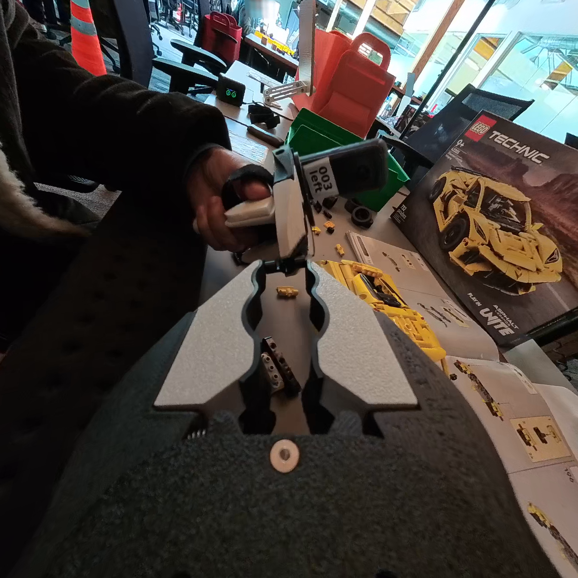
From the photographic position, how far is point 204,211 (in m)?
0.230

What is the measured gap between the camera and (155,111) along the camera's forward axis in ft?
0.717

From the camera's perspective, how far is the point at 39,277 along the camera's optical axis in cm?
21.7

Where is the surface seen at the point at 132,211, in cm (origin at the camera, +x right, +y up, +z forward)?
(-16.3, 8.1, 25.3)

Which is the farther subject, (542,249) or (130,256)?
(542,249)

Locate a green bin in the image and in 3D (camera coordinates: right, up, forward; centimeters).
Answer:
[315,137], at (5.7, 31.9, 51.1)

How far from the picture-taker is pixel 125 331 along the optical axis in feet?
0.571

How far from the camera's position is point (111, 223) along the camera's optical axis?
230 mm

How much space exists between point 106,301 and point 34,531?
12.5cm

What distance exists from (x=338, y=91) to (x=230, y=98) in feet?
1.393

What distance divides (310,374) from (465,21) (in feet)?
20.921

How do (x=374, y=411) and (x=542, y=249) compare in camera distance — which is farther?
(x=542, y=249)

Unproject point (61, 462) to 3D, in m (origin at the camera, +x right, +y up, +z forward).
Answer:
(-0.113, -0.086, 0.121)

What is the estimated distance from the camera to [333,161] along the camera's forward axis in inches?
9.50

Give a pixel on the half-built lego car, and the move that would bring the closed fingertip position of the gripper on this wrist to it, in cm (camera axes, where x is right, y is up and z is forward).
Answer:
(391, 306), offset (10.7, -3.3, 10.0)

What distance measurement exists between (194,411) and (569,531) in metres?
0.395

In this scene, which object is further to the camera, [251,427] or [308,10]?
[308,10]

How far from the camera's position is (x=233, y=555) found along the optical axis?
3.8 centimetres

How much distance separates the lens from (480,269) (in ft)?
1.483
